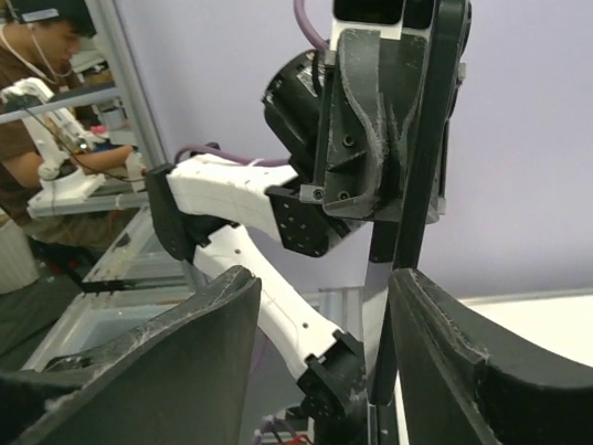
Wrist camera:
- What's the distance between the point at (115,287) and the point at (25,263)? Give it in meters. Reply in plain English.
- It comes to 2.064 m.
- What's the distance between the point at (467,361) and the point at (240,255)? Give it in meters. Reply in plain English.
- It comes to 0.500 m.
- What's the distance between the point at (19,292) and the point at (129,392)? Give it in meters. Reply in plain English.
- It comes to 3.053 m.
- What's the depth of the point at (25,263) in this frame? Give it in meters. Reply in plain English.
- Looks like 2.720 m.
- Which one is closer up, the point at (240,255) or the point at (19,292)? Reply in plain English.
- The point at (240,255) sits closer.
- The point at (115,287) or the point at (350,404), which one's closer? Reply in plain English.
- The point at (350,404) is closer.
